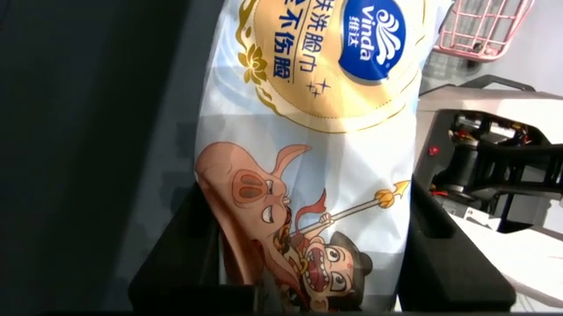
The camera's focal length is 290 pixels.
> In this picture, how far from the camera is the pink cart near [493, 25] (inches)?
40.5 inches.
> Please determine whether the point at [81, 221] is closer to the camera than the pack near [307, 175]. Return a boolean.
False
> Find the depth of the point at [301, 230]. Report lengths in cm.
8.6 centimeters.
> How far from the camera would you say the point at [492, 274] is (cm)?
7.8 centimeters.
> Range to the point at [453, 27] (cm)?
104.5 centimeters.
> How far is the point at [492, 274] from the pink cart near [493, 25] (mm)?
1285 millimeters.
